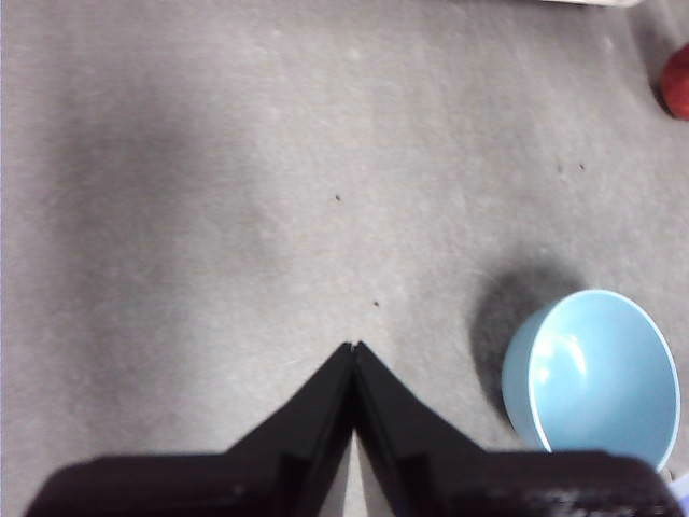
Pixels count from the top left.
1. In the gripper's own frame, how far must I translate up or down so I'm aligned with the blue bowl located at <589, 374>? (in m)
In the gripper's own frame, the vertical correction needed to align with the blue bowl located at <589, 374> is 0.130 meters down.
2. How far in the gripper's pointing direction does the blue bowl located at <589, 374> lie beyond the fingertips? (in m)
The axial distance from the jaws to the blue bowl located at <589, 374> is 0.189 meters.
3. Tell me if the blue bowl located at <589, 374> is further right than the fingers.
Yes
